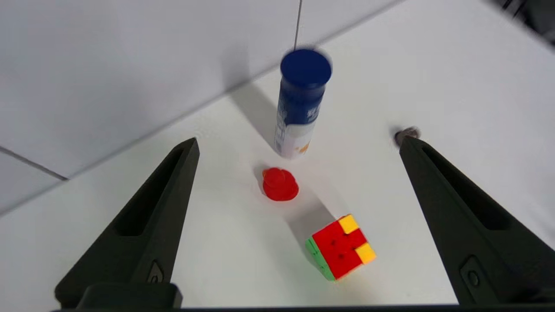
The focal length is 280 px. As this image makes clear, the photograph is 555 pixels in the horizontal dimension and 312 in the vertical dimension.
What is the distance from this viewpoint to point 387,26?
0.543 meters

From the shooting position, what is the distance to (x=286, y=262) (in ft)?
1.182

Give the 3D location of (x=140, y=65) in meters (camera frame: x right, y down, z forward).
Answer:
(-0.162, -0.109, 0.319)

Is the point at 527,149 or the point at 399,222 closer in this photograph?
the point at 399,222

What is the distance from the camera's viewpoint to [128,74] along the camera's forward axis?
0.318 m

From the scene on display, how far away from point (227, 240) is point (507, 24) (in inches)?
26.58

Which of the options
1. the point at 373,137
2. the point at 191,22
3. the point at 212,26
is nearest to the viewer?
the point at 191,22

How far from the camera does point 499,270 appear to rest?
0.067m

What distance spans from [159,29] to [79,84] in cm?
10.2

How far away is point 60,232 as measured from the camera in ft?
1.196

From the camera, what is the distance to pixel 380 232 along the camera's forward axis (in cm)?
38.0

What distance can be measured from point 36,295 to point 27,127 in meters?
0.204

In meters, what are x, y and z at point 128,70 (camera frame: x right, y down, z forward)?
(-0.174, -0.101, 0.314)

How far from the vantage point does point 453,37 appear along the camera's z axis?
0.538 metres

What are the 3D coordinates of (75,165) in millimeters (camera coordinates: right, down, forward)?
(-283, 8, 380)

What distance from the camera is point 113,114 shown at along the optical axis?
0.350 meters

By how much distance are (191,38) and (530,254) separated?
358 millimetres

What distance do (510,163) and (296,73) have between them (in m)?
0.388

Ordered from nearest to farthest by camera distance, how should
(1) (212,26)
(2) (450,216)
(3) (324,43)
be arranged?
1. (2) (450,216)
2. (1) (212,26)
3. (3) (324,43)

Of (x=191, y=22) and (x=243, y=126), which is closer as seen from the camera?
(x=191, y=22)

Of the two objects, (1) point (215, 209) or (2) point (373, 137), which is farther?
(2) point (373, 137)

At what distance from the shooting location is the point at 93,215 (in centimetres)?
37.5

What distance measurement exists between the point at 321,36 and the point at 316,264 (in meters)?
0.388
